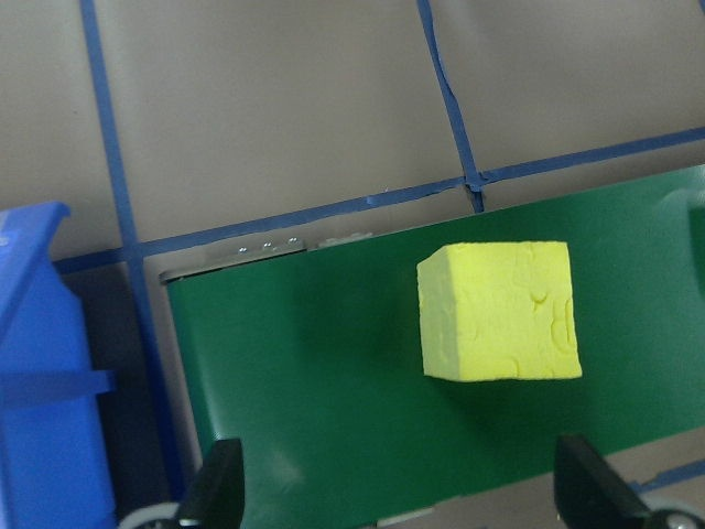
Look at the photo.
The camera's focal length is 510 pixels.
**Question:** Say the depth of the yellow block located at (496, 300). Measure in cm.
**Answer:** 22.2 centimeters

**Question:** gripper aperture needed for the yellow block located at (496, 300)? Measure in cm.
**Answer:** 7.7 centimeters

